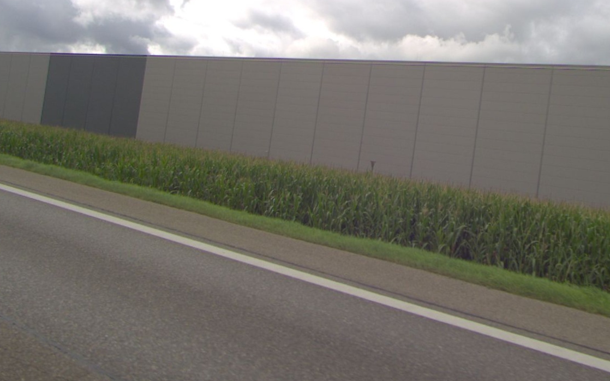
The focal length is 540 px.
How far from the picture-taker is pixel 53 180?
13621mm

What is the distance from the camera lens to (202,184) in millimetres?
20392

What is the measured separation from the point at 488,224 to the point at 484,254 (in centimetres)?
75

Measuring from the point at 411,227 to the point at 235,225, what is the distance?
6441 mm

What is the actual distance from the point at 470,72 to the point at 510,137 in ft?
27.9

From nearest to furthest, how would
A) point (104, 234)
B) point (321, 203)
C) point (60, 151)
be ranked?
point (104, 234), point (321, 203), point (60, 151)

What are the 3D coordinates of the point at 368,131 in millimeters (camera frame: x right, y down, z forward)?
(7842, -7014, 65607)

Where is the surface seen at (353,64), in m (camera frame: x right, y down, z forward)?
(6.16, -15.31, 67.20)

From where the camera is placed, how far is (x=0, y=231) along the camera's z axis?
283 inches

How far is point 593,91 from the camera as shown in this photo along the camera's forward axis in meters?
49.5

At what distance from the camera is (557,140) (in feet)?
169

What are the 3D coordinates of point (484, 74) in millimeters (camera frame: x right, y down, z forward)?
(19635, -12228, 56559)

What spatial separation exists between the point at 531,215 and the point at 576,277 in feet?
6.36

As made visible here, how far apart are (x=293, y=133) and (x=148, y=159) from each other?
4998cm

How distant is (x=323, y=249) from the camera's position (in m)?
8.78

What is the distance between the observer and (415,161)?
202ft

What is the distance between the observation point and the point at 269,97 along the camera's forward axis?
75912 mm

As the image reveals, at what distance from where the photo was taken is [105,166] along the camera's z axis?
24644mm

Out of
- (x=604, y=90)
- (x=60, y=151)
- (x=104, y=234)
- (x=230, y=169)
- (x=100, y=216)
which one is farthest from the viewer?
(x=604, y=90)

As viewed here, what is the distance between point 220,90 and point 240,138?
8065 millimetres

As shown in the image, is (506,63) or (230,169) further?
(506,63)

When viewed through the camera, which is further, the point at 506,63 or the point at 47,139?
the point at 506,63

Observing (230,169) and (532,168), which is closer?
(230,169)
